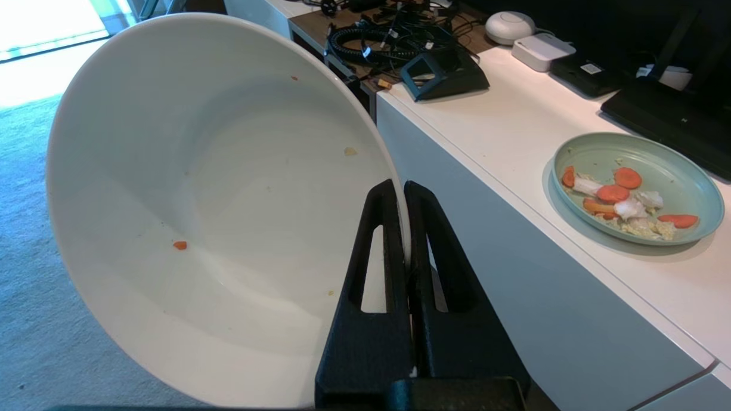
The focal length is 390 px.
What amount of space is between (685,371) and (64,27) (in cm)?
252.6

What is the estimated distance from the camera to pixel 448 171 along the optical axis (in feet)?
1.977

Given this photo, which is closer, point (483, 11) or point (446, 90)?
point (446, 90)

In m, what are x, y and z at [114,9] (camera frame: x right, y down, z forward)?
(-1.158, -0.906, 1.787)

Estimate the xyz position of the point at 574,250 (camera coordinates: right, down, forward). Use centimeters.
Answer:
(25.2, 5.5, 46.0)

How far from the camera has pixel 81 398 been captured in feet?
2.470

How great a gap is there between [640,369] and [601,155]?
0.944 feet

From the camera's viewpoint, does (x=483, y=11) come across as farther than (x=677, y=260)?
Yes

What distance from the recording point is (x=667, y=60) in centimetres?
61.6

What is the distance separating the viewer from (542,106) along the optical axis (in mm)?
651

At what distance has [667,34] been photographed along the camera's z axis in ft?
2.075

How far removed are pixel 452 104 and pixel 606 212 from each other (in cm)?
30.1

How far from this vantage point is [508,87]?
68.9 centimetres

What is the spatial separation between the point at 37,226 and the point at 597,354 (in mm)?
1310

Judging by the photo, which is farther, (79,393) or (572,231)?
(79,393)

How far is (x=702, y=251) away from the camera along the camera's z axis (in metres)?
0.452

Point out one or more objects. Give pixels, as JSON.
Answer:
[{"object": "dish", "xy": [213, 206]}]

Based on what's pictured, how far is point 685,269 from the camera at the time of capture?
437 millimetres
